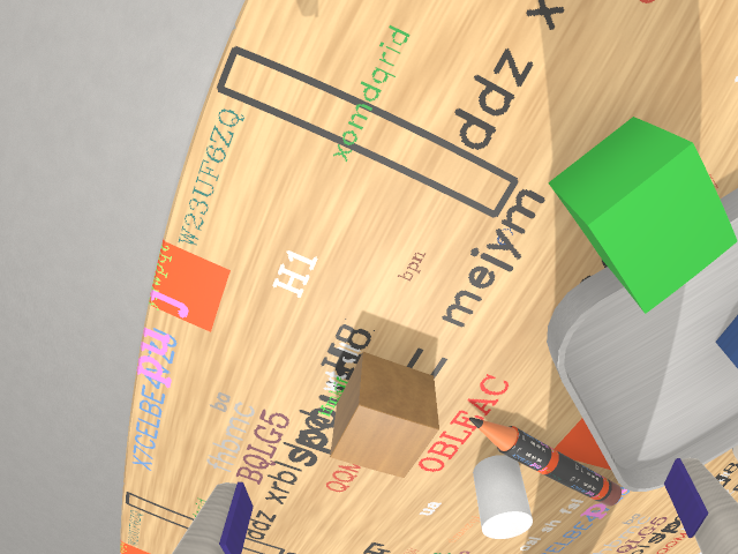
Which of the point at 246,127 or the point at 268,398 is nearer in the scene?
the point at 246,127

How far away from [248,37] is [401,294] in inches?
5.42

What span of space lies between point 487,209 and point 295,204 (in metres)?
0.086

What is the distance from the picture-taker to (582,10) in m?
0.168

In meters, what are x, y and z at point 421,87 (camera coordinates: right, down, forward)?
(0.021, -0.078, 0.189)

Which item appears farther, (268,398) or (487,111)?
(268,398)

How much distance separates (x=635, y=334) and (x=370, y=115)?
18.0 centimetres

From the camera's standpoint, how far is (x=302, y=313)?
24.3 centimetres

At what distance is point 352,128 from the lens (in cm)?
19.9

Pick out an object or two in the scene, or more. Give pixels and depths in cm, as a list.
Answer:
- cube (647,209): 15.5 cm
- block (384,417): 21.9 cm
- cylinder (502,498): 25.8 cm
- tray (672,350): 24.2 cm
- marker (549,462): 26.8 cm

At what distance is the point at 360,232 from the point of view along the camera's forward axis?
0.726ft

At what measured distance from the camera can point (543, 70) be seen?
0.597ft

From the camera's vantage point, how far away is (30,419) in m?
1.611

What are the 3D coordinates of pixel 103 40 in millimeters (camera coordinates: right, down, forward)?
(-656, -564, 968)

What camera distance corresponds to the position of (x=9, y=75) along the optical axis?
3.282ft

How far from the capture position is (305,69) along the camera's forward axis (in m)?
0.188

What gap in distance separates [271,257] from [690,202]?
0.184 meters
